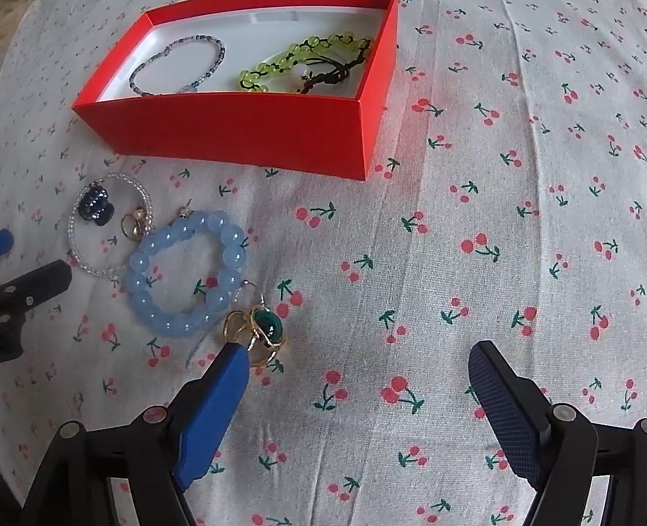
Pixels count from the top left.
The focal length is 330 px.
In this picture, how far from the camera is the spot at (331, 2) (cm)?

14.5

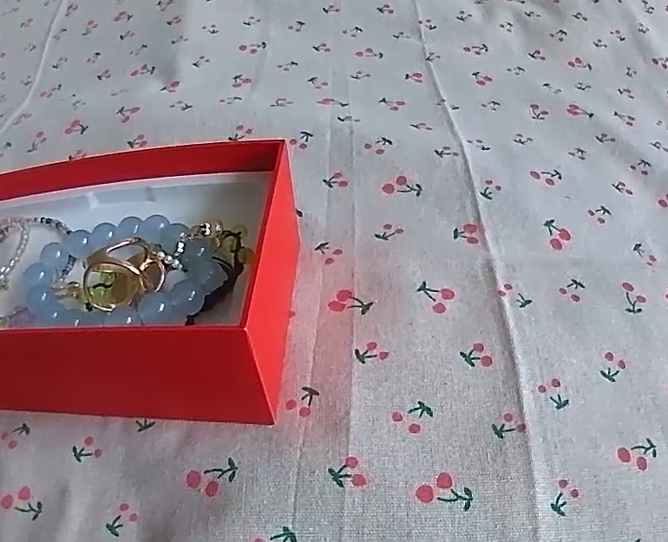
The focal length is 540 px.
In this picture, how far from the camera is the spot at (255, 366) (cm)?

15.6

